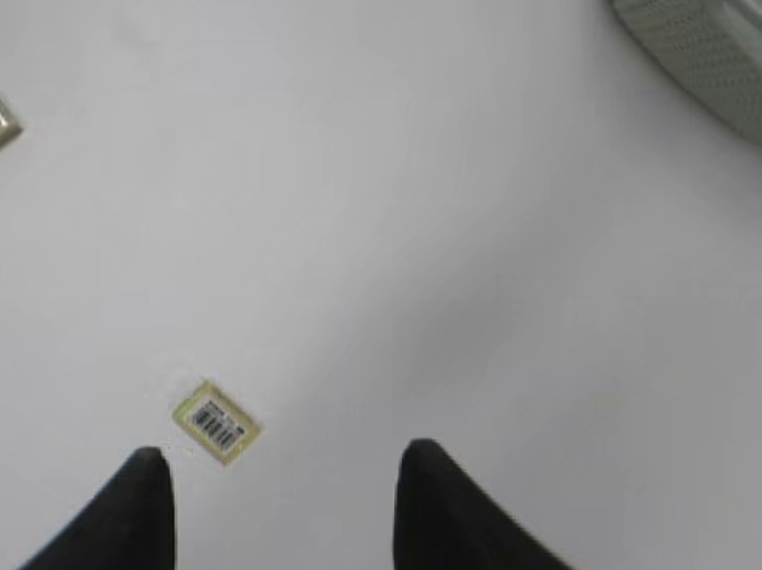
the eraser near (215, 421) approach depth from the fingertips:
0.181m
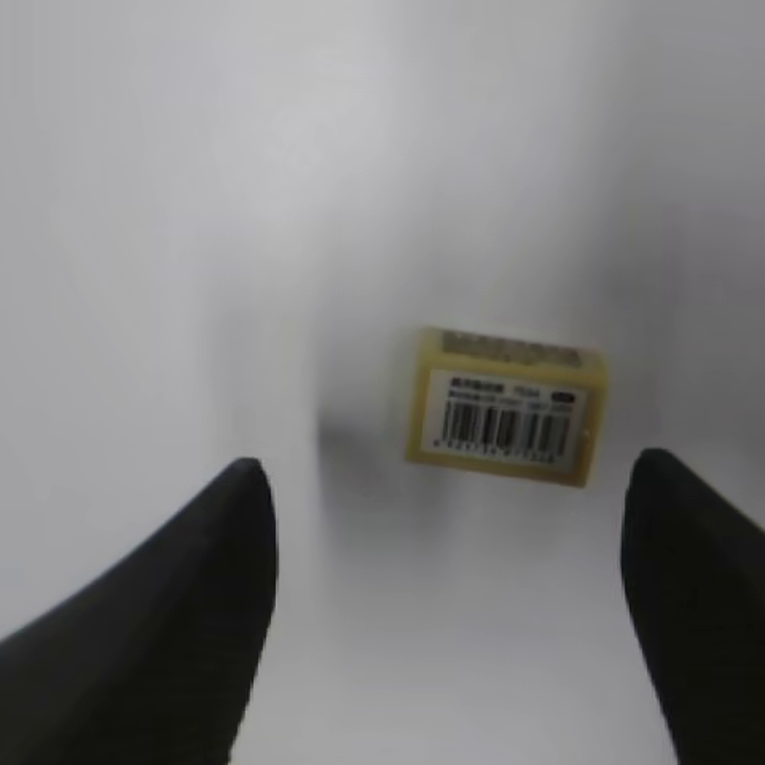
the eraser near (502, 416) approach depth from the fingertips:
0.011m
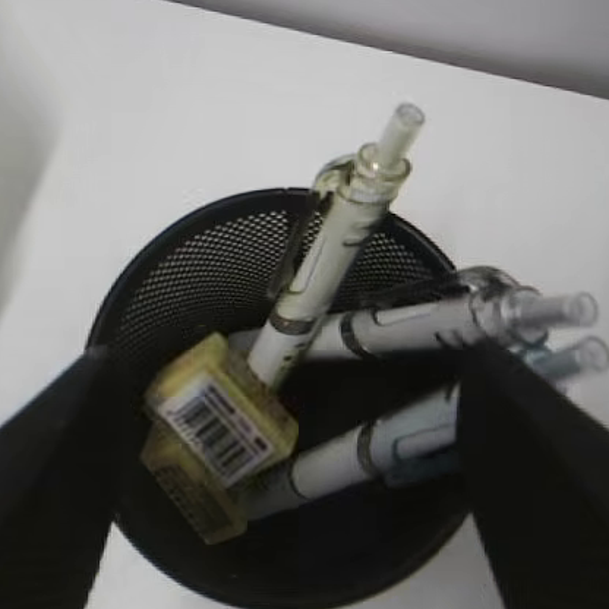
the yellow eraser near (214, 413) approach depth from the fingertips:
0.037m
